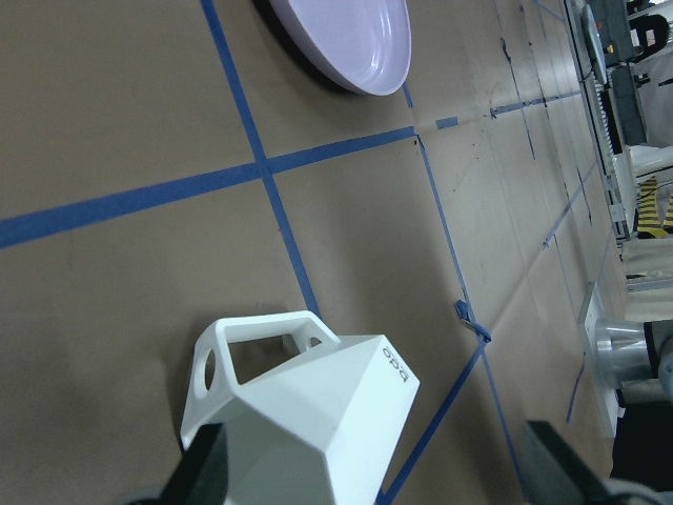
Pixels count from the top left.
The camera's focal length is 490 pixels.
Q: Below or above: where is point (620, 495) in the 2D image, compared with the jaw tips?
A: In the 2D image, point (620, 495) is below the jaw tips.
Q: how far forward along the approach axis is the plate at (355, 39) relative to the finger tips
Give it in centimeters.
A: 26.6 centimeters in the pointing direction.
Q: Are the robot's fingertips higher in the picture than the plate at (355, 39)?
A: No.
